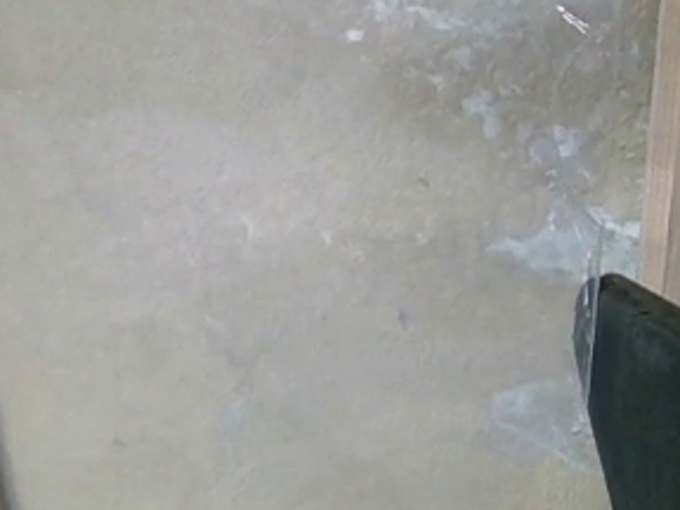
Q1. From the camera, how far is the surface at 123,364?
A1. 252mm.

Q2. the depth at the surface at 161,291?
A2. 237mm.

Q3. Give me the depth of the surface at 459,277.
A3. 207mm.

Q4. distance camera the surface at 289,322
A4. 228mm.

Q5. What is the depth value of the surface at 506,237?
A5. 200mm.

